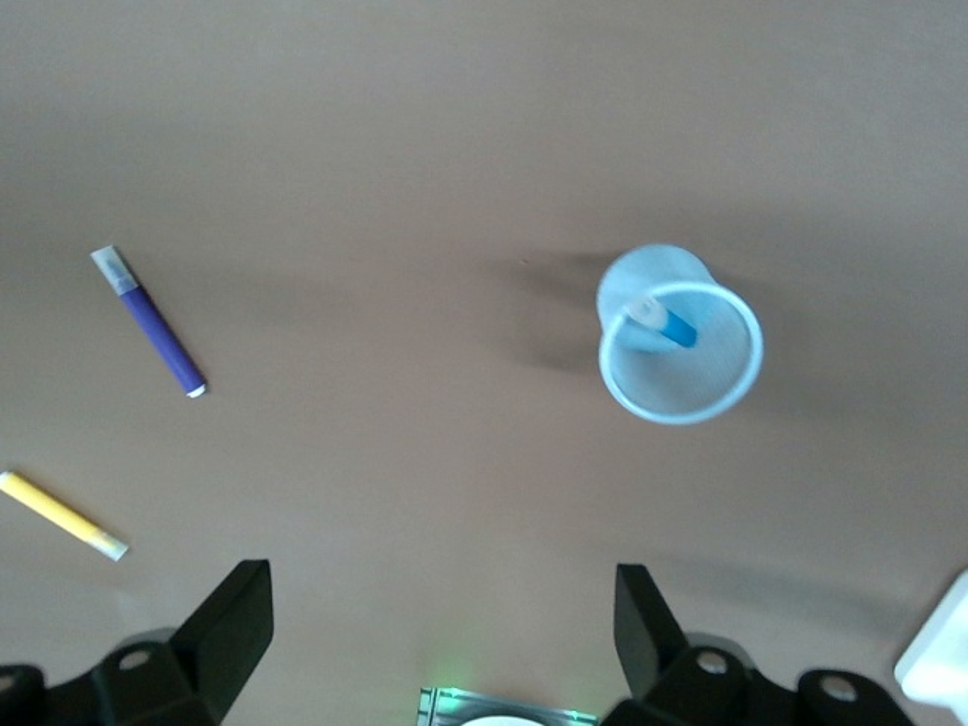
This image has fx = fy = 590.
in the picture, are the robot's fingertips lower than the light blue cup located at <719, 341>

Yes

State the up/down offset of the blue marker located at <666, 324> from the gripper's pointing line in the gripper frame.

Up: 2.5 in

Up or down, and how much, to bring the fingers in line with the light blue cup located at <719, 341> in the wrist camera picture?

Up: 2.0 in

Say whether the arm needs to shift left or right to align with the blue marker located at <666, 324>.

Right

